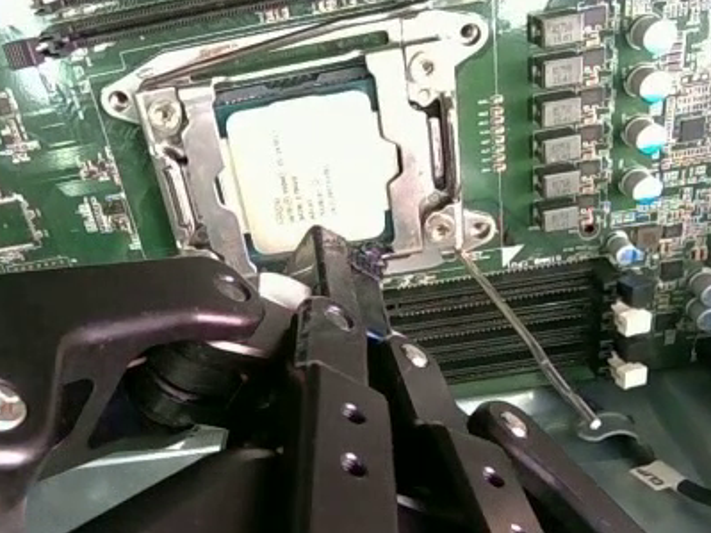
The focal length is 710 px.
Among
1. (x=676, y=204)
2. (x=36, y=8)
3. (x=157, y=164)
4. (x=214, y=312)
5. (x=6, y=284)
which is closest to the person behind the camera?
(x=6, y=284)

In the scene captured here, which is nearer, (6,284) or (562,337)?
(6,284)

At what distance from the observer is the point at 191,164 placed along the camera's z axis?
192 millimetres

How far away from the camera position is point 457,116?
7.75 inches

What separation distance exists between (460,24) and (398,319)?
0.089 meters

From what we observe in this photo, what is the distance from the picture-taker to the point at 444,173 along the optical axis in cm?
20.3

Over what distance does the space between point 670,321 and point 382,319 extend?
139 mm

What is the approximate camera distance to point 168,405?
10.7 cm

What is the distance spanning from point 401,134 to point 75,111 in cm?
8.9

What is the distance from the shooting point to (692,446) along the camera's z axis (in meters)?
0.217

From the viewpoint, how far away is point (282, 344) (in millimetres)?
116

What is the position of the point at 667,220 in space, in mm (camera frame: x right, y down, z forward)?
(91, -13, 219)

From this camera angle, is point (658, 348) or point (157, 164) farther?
point (658, 348)

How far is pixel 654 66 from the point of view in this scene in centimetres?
19.4

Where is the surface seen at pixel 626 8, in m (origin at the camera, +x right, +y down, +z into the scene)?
(0.068, -0.065, 0.189)

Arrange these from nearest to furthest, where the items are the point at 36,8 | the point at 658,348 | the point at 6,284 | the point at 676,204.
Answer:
the point at 6,284 < the point at 36,8 < the point at 676,204 < the point at 658,348

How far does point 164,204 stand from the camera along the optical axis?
0.204 m

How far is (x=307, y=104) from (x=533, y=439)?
10.7 centimetres

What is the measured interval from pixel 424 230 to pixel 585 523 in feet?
0.380

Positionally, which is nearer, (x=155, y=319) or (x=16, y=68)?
(x=155, y=319)

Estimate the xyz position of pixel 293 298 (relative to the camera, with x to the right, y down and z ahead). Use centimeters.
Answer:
(-1.2, 0.6, 13.0)

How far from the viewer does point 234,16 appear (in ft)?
0.591

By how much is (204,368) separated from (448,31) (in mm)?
119
